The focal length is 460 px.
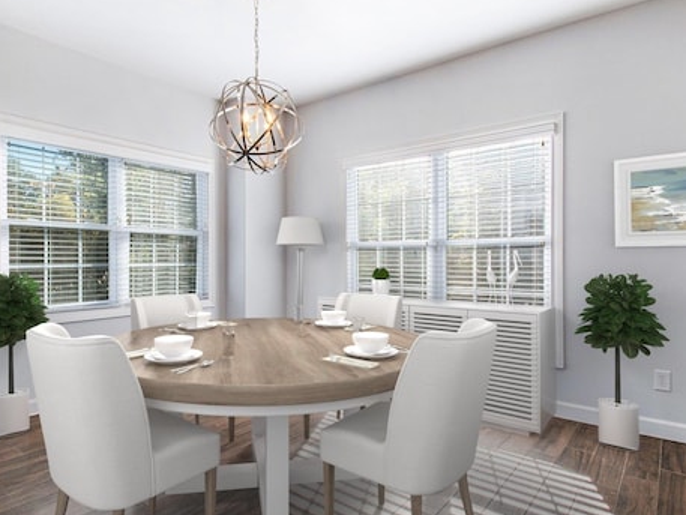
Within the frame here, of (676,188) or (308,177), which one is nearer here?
(676,188)

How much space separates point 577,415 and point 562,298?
2.67ft

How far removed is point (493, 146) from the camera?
376cm

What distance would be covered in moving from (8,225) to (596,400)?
170 inches

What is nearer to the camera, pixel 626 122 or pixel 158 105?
pixel 626 122

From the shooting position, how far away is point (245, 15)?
9.91 feet

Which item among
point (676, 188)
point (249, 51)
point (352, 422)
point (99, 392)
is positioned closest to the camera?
point (99, 392)

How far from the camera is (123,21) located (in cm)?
301

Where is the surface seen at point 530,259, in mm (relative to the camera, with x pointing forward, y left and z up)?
(3654, -1413, -3)

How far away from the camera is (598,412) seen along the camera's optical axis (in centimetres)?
327

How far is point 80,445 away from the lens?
4.72ft

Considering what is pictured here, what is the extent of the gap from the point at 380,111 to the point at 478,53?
3.25ft

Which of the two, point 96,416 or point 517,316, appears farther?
point 517,316

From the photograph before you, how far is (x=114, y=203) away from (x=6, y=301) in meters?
1.28

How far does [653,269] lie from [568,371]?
2.92 feet

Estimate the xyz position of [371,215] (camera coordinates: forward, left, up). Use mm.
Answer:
(4527, -265, 419)

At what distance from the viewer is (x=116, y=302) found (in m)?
3.80

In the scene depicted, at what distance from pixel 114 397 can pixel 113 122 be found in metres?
3.06

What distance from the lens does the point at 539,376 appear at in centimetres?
317

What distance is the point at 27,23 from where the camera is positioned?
2968mm

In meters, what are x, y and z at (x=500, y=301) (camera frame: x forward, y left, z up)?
(3.80, -1.23, -0.34)

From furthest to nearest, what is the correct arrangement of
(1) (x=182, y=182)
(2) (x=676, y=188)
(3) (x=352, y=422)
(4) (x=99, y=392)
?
(1) (x=182, y=182)
(2) (x=676, y=188)
(3) (x=352, y=422)
(4) (x=99, y=392)

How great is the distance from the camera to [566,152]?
3421 millimetres
